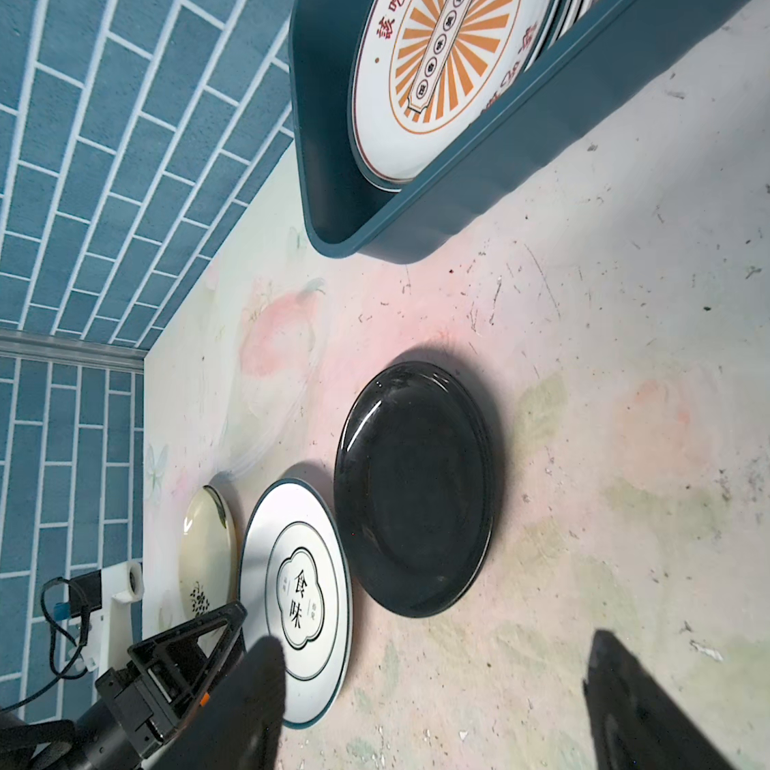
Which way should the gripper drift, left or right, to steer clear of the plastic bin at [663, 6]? left
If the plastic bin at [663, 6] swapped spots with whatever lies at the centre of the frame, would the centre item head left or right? right
